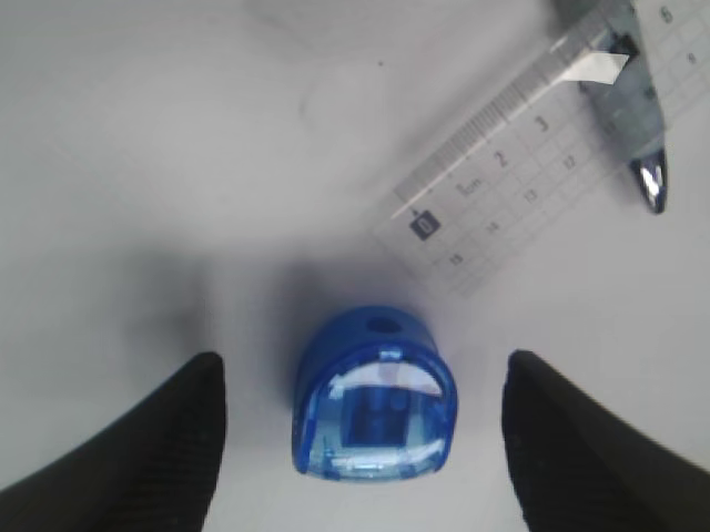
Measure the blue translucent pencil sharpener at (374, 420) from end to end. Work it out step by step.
Physical size ≈ 4.0 cm
Edge pixels: (372, 481), (379, 308)
Size in the image = √((379 - 372)² + (481 - 308)²) = 173 px
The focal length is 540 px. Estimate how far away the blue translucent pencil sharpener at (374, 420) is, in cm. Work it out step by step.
Distance = focal length · physical size / size in the image = 540 · 4.0 / 173 = 12.5 cm
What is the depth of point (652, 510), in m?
0.07
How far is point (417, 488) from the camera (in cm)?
14.8
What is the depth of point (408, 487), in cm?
14.7
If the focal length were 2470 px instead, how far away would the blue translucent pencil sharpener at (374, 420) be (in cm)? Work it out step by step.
Distance = focal length · physical size / size in the image = 2470 · 4.0 / 173 = 57.1 cm
